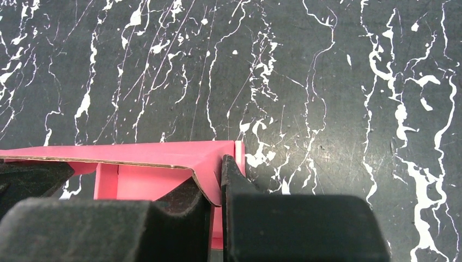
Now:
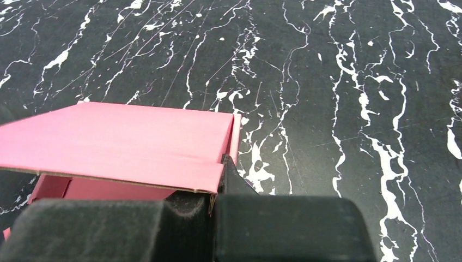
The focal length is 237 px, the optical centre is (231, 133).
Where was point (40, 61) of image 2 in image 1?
[69, 110]
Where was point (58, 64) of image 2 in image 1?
[85, 111]
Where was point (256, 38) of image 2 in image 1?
[273, 44]
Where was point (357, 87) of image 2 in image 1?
[394, 96]
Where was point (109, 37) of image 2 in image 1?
[120, 70]
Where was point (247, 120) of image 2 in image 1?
[273, 154]
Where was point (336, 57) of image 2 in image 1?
[370, 56]
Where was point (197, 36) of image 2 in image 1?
[208, 53]
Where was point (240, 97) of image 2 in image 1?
[264, 128]
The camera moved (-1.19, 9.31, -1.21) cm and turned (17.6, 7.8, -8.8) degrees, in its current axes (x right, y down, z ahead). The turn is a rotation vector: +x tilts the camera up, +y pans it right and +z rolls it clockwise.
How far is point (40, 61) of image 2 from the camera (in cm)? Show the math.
Match in image 1: (69, 110)
Lens distortion: small
Without the rotation = (69, 110) rotated by (-17.6, -7.8, 8.8) degrees = (17, 155)
Disparity in y = 155 - 61 = 94 px
Pixels from centre = 155 - 133 = 22 px
Depth = (focal length * move down - pixels from centre * move ahead) / disparity = (237 * 9.31 - 22 * (-1.21)) / 94 = (2206.47 - (-26.62)) / 94 = 2233.09 / 94 = 23.8 cm
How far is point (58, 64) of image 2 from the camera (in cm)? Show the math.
Match in image 1: (85, 111)
Lens distortion: small
Without the rotation = (85, 111) rotated by (-17.6, -7.8, 8.8) degrees = (35, 158)
Disparity in y = 158 - 64 = 94 px
Pixels from centre = 158 - 133 = 25 px
Depth = (focal length * move down - pixels from centre * move ahead) / disparity = (237 * 9.31 - 25 * (-1.21)) / 94 = (2206.47 - (-30.25)) / 94 = 2236.72 / 94 = 23.8 cm
